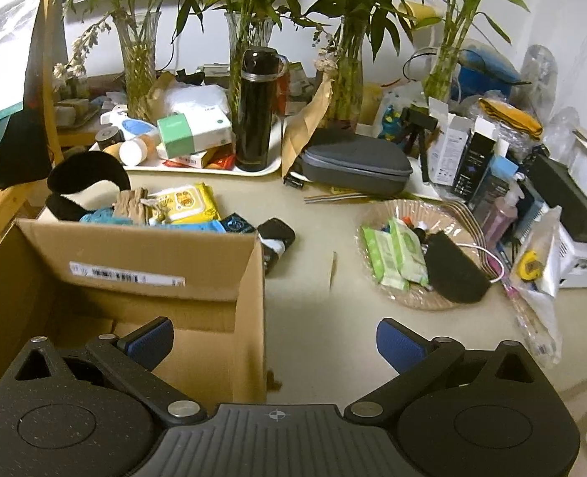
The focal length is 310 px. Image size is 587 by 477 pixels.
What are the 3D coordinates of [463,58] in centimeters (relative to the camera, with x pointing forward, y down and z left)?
(86.0, -64.4, -61.5)

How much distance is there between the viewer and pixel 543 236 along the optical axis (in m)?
0.430

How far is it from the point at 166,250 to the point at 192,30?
111.7cm

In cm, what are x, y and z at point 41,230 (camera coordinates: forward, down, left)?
(23.4, -1.0, 24.7)

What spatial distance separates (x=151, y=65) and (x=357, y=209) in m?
0.572

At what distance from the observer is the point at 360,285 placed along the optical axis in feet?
1.482

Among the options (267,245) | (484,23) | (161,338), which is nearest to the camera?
(161,338)

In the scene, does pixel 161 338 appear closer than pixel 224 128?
Yes

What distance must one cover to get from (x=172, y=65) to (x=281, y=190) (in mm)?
896

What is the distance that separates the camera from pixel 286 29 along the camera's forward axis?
957 mm

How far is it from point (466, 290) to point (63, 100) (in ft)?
4.425

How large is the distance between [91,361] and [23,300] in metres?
0.278

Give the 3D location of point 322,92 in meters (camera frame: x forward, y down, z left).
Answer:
(0.557, -0.282, -0.059)

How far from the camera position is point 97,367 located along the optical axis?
6.8 centimetres

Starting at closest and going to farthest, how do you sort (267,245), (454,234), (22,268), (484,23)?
(22,268)
(267,245)
(454,234)
(484,23)

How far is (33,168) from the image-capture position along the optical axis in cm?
59.8

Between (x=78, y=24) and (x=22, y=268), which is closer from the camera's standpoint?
(x=22, y=268)

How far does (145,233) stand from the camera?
0.814 feet

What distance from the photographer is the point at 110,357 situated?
0.232 feet

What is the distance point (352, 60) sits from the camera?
0.611 metres

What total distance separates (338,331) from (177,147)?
1.394 feet

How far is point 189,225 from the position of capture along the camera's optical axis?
42.5 cm

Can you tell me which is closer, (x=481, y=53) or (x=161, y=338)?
(x=161, y=338)
